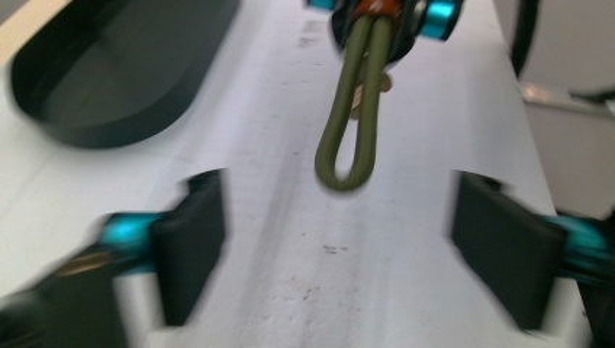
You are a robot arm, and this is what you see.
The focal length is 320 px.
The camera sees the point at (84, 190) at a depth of 23.6 centimetres.
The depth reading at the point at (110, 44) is 32.6 centimetres.
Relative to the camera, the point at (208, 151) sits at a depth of 25.7 centimetres.
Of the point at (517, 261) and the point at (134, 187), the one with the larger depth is the point at (134, 187).
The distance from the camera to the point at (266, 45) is 33.4 centimetres.
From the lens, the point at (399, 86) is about 30.6 centimetres away.
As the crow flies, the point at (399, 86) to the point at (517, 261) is 26.1 centimetres.
